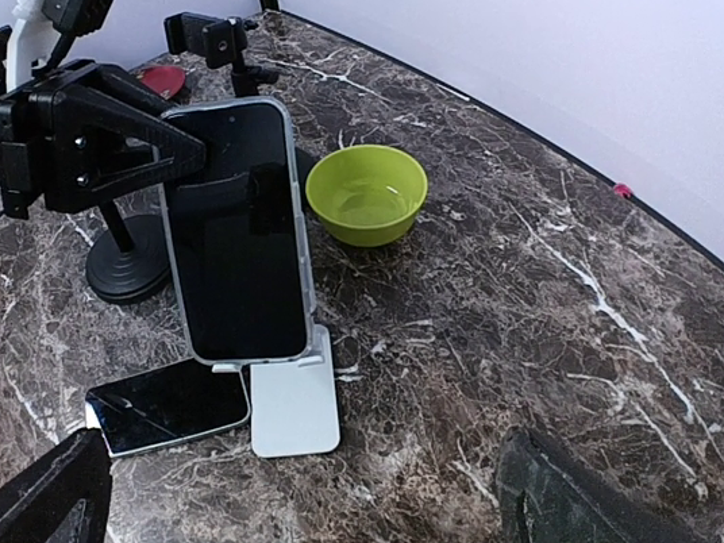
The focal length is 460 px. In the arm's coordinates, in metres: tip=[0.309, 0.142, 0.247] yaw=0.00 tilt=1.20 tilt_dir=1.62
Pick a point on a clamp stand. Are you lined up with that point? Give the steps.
Clamp stand: pixel (127, 262)
Spot straight below the gripper: (347, 540)
Offset right in the image ≈ -0.208 m
Offset up in the image ≈ 0.252 m
Image right, in the arm's axes = (cos(yaw), sin(yaw)) = (cos(0.00), sin(0.00)) = (1.000, 0.000)
Image up, in the arm's axes = (-sin(yaw), cos(yaw)) = (0.000, 1.000)
Move = offset right × image right + offset up × image up = -0.208 × (1.000, 0.000) + 0.252 × (0.000, 1.000) = (-0.208, 0.252) m
Target = tip + move = (0.309, 0.142) + (-0.208, 0.252) = (0.101, 0.394) m
Length of the move = √((-0.208)² + 0.252²) = 0.327 m
Lined up (within 0.02 m)? 0.327 ≥ 0.02, so no
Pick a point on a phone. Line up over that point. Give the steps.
Phone: pixel (181, 401)
Spot straight below the gripper: (347, 540)
Offset right in the image ≈ -0.130 m
Offset up in the image ≈ 0.109 m
Image right, in the arm's axes = (cos(yaw), sin(yaw)) = (cos(0.00), sin(0.00)) = (1.000, 0.000)
Image up, in the arm's axes = (-sin(yaw), cos(yaw)) = (0.000, 1.000)
Move = offset right × image right + offset up × image up = -0.130 × (1.000, 0.000) + 0.109 × (0.000, 1.000) = (-0.130, 0.109) m
Target = tip + move = (0.309, 0.142) + (-0.130, 0.109) = (0.179, 0.251) m
Length of the move = √((-0.130)² + 0.109²) = 0.170 m
Already lined up (within 0.02 m)? 0.170 ≥ 0.02, so no
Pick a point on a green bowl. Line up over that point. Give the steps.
Green bowl: pixel (366, 191)
Spot straight below the gripper: (347, 540)
Offset right in the image ≈ 0.037 m
Offset up in the image ≈ 0.324 m
Image right, in the arm's axes = (cos(yaw), sin(yaw)) = (cos(0.00), sin(0.00)) = (1.000, 0.000)
Image up, in the arm's axes = (-sin(yaw), cos(yaw)) = (0.000, 1.000)
Move = offset right × image right + offset up × image up = 0.037 × (1.000, 0.000) + 0.324 × (0.000, 1.000) = (0.037, 0.324) m
Target = tip + move = (0.309, 0.142) + (0.037, 0.324) = (0.346, 0.466) m
Length of the move = √(0.037² + 0.324²) = 0.326 m
Already lined up (within 0.02 m)? 0.326 ≥ 0.02, so no
